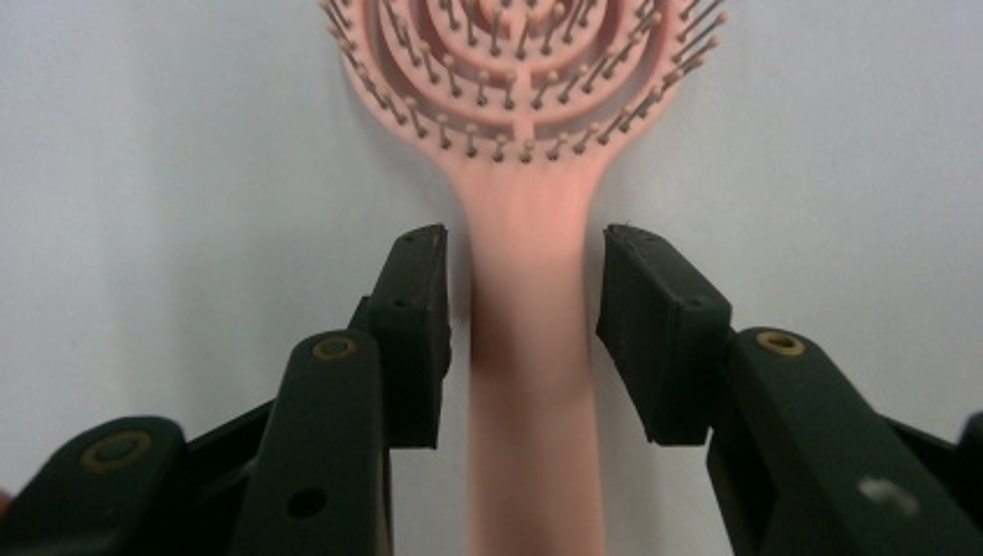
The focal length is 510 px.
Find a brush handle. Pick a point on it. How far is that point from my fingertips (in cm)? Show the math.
Where the fingertips would meet: at (530, 307), depth ≈ 11.2 cm
Brush handle: at (534, 469), depth ≈ 9.1 cm
Forward = object depth − fingertip depth = 9.1 − 11.2 = -2.1 cm
Right of the fingertips ≈ -0.1 cm
Down from the fingertips ≈ 2.8 cm
Distance = √(forward² + right² + down²) = √((-2.1)² + (-0.1)² + 2.8²) = 3.5 cm
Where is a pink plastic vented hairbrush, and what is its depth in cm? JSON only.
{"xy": [520, 86], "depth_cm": 8.7}
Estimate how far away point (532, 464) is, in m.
0.091
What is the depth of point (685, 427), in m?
0.073
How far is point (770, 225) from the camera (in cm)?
11.4
